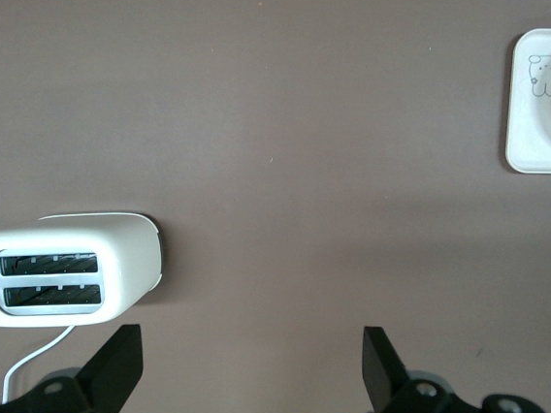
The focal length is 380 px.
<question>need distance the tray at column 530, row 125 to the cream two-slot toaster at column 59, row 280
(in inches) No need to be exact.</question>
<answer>29 in</answer>
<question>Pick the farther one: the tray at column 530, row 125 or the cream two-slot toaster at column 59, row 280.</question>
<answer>The tray</answer>
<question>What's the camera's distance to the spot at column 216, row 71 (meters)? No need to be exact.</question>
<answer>0.60 m</answer>
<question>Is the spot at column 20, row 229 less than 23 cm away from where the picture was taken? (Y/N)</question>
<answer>N</answer>
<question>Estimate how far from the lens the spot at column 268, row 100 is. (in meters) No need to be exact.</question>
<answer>0.61 m</answer>
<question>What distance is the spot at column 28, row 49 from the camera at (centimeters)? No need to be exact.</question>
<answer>61 cm</answer>
